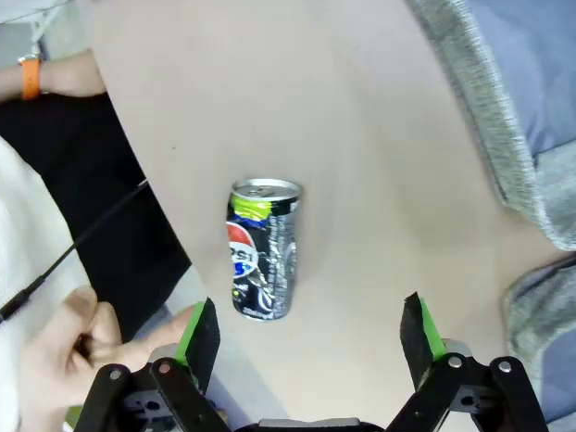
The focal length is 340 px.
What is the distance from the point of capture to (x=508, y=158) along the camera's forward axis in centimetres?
15.2

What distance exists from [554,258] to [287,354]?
278 mm

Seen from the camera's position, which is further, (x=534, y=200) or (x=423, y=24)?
(x=423, y=24)

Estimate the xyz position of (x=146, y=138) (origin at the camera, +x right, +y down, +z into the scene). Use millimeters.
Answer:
(-133, -73, 293)

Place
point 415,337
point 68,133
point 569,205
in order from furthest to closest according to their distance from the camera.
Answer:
1. point 68,133
2. point 569,205
3. point 415,337

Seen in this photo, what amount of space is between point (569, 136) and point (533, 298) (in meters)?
0.128

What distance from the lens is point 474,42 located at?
12.3 cm

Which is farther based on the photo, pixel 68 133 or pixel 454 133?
pixel 68 133

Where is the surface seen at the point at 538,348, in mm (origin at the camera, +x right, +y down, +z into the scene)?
(174, 91, 174)

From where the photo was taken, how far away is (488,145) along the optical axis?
195mm

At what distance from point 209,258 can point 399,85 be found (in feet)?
0.746

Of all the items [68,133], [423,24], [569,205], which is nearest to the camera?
[569,205]

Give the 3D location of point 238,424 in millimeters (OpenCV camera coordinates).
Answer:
(-327, 1359, 1895)

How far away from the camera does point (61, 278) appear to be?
27.8 cm

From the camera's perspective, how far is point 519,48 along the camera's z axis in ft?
0.576

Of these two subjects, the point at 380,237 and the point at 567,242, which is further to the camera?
the point at 380,237

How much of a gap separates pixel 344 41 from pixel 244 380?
180.8 cm

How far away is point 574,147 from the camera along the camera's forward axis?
0.179 m

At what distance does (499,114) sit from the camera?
0.134 m

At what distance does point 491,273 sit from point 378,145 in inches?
5.68

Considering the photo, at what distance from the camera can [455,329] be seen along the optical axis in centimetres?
27.1

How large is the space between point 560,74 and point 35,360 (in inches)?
16.34

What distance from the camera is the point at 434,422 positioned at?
0.223ft
